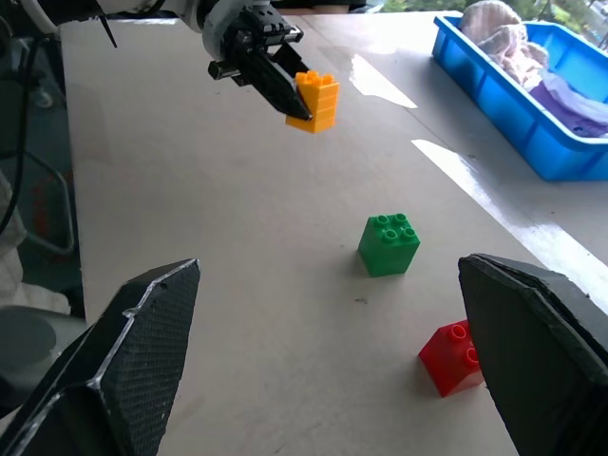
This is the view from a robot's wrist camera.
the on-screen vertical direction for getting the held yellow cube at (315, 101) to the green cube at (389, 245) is down
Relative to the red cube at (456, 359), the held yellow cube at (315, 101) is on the left in the image.
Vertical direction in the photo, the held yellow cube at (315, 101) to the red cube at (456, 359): down.
